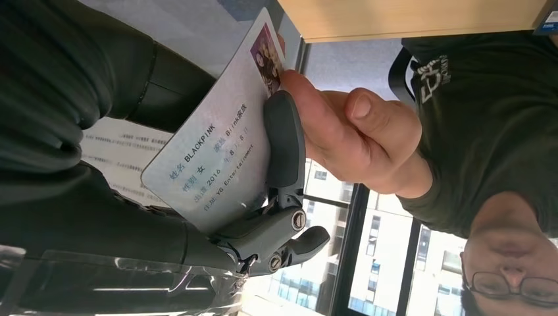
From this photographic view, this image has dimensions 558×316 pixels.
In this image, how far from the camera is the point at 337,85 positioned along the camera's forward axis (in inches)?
115.74

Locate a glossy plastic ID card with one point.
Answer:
[211, 151]
